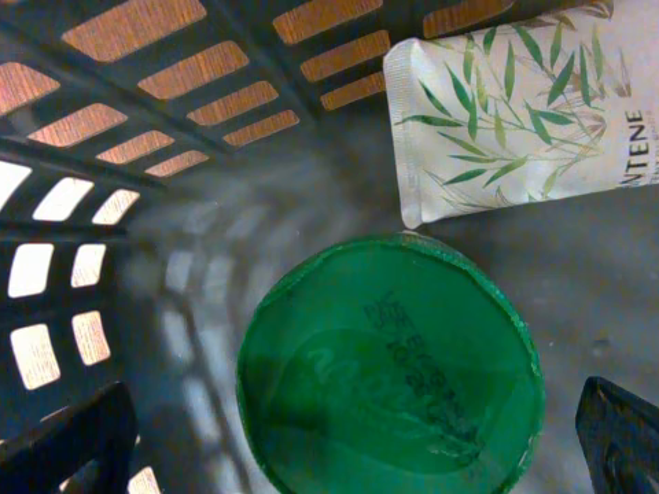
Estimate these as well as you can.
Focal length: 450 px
> How far does the spot at pixel x=500, y=91 lie from the point of view of this shot?
around 112 mm
> Camera-to-spot at pixel x=195, y=180 range?
around 178 mm
> Determine whether the spot at pixel x=70, y=342 is positioned farther from the camera than the spot at pixel x=89, y=454.
yes
